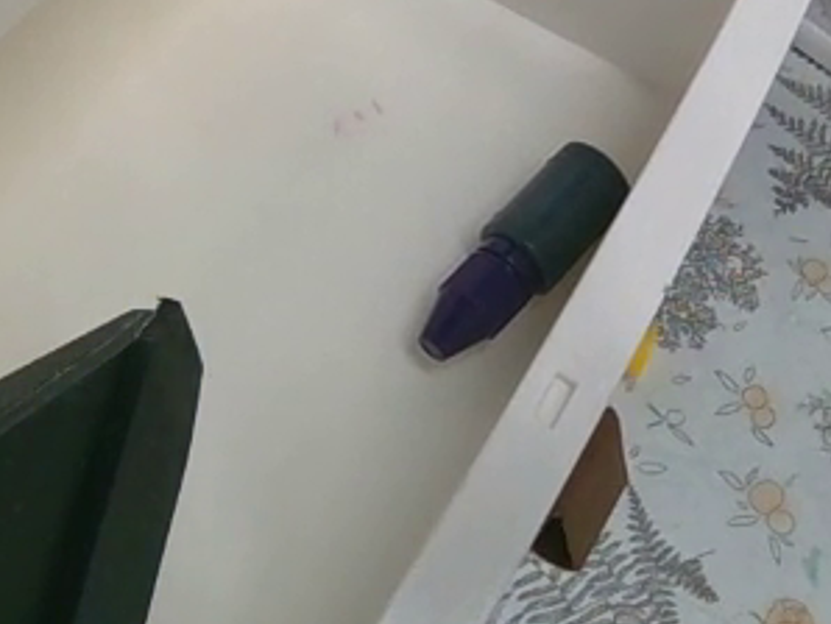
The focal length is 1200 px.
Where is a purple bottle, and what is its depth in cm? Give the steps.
Location: (559, 213)
Edges: (424, 351), (611, 164)
Span in the image = sqrt((611 - 424)^2 + (351 - 164)^2) = 264 px
True span ≈ 5.9 cm
Distance = focal length * true span / span in the image = 1200 * 5.9 / 264 = 26.8 cm
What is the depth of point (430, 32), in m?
0.306
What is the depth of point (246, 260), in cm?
26.7
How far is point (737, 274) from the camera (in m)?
0.466
